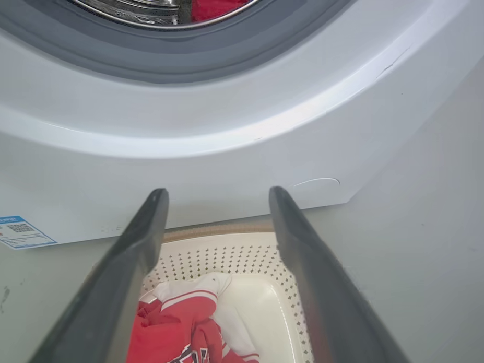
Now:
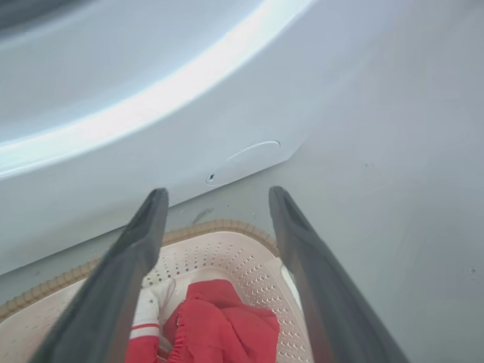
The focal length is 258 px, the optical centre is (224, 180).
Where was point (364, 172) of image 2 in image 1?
[417, 228]
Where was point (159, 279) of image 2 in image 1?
[222, 271]
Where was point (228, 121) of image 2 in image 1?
[301, 154]
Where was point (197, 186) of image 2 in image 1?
[264, 206]
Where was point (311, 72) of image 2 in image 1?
[367, 128]
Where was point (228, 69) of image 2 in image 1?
[309, 118]
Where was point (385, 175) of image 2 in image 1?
[439, 235]
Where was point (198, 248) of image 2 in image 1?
[260, 249]
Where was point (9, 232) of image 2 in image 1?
[135, 204]
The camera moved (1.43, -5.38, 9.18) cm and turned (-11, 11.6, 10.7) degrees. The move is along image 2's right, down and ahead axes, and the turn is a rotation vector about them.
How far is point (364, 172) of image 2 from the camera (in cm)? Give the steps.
Same point in image 1: (417, 228)
Lens distortion: too large to triangulate
Depth by eye ≈ 47.2 cm
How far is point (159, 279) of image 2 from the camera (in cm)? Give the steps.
Same point in image 1: (222, 271)
Lens distortion: small
Corrected for the turn = (222, 271) rotated by (11, -11.6, -10.7) degrees = (183, 223)
Parallax in y = 223 - 279 = -56 px
Pixels from centre = 223 - 180 = 43 px
Depth = (focal length × move down - pixels from centre × move ahead) / parallax = (258 × (-5.38) - 43 × 9.18) / (-56) = (-1388.04 - 394.74) / (-56) = -1782.78 / (-56) = 31.8 cm
